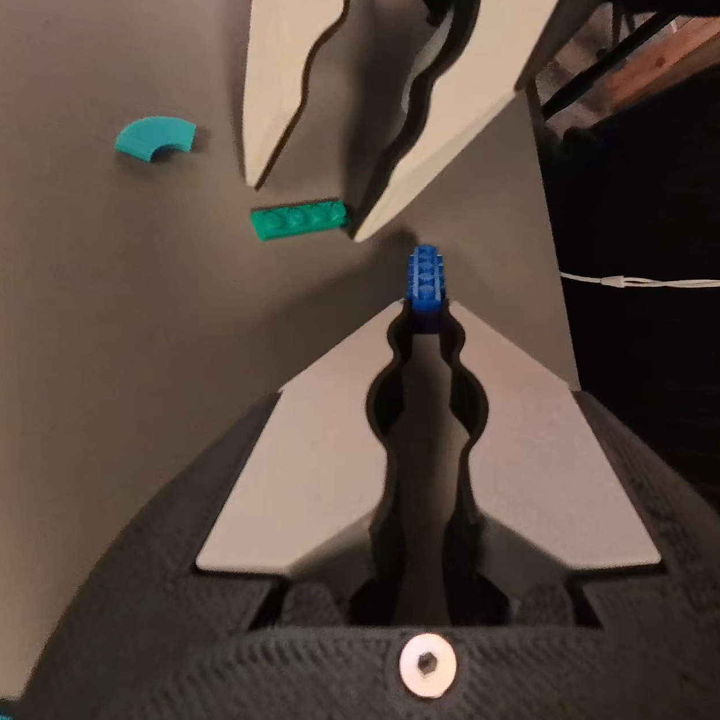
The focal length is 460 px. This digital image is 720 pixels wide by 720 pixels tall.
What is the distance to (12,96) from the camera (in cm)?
12.0

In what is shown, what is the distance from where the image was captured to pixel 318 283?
148 millimetres

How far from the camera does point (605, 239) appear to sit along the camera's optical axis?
0.740 ft

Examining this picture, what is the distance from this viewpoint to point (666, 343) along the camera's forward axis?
199 millimetres

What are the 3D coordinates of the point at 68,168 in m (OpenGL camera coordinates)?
(-0.068, 0.046, -0.122)

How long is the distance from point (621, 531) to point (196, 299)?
0.112m

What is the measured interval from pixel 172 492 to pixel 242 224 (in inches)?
3.38

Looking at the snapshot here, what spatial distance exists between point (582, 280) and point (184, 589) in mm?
230

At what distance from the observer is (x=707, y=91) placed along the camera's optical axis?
0.709ft

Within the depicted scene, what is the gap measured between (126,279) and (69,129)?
0.039 m

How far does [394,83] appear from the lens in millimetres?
188

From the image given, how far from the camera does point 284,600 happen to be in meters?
0.065

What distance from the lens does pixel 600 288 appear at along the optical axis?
223mm

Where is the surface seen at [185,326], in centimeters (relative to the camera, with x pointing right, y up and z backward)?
(-4.3, 0.9, -12.6)

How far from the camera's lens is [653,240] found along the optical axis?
0.206 m

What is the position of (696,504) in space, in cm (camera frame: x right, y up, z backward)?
(5.3, -2.2, -6.5)
